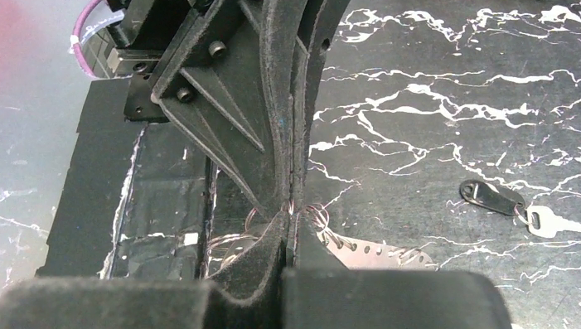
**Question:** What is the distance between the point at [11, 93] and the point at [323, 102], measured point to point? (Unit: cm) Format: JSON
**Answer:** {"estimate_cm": 31.0}

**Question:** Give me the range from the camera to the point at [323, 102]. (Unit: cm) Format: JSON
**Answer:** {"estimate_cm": 33.4}

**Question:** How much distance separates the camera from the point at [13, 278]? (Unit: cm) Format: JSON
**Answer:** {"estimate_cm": 27.0}

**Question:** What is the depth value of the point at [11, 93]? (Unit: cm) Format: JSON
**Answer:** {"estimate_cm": 37.1}

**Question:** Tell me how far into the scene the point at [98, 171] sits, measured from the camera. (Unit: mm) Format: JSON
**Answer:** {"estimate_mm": 313}

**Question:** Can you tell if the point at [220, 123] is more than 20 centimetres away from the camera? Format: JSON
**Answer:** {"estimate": false}

